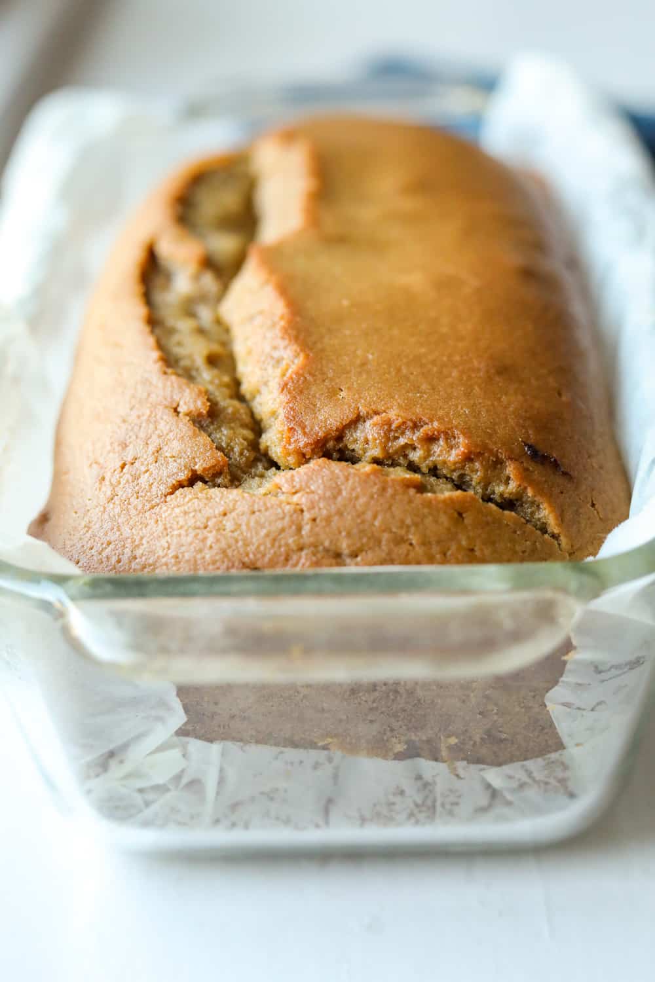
How wide is the banana bread loaf at (336, 367), for grasping purposes?
around 11.3cm
